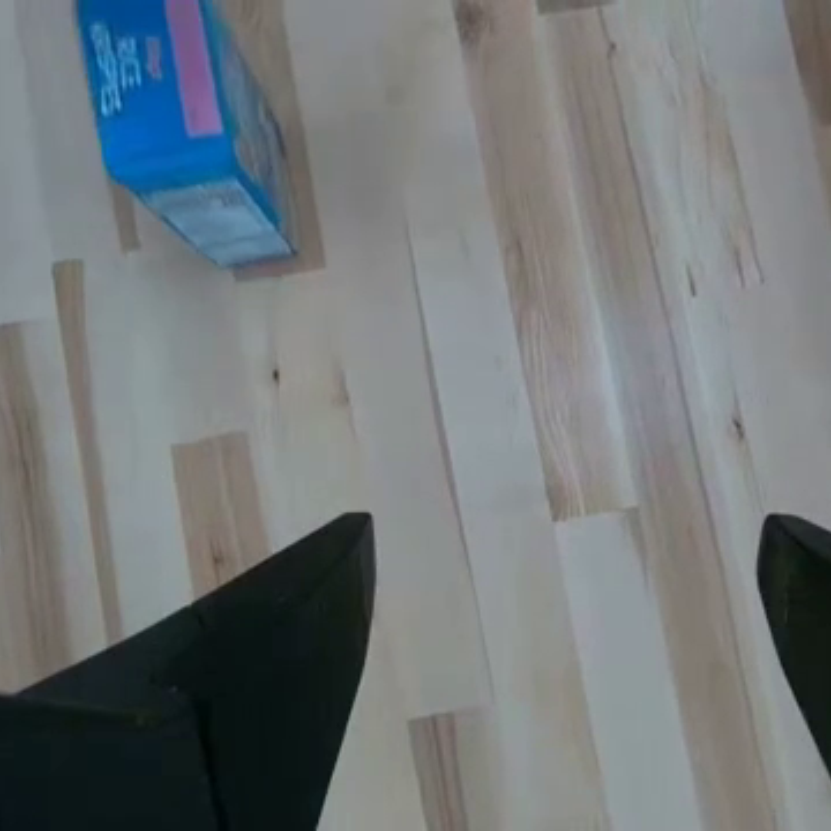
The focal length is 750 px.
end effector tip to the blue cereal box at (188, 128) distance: 8.7 inches
